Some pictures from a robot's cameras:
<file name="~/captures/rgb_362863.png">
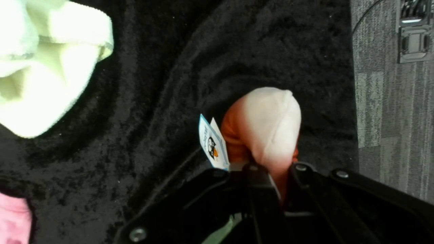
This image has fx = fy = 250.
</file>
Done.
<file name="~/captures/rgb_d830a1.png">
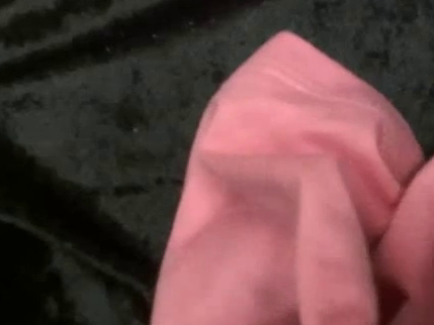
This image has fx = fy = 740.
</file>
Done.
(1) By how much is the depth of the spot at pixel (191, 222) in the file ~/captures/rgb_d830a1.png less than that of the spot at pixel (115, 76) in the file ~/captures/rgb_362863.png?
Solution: 53 mm
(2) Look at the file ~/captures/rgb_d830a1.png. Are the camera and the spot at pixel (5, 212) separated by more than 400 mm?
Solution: No
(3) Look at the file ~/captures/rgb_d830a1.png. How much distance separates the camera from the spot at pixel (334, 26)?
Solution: 209 mm
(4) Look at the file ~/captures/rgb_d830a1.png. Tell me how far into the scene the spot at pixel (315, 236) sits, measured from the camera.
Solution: 160 mm
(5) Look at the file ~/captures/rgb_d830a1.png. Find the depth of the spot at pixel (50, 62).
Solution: 228 mm
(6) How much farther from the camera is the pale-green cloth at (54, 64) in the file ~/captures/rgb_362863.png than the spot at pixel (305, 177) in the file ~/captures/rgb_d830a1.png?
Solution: 35 mm
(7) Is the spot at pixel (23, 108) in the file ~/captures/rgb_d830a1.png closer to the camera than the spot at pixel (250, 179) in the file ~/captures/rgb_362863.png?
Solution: No
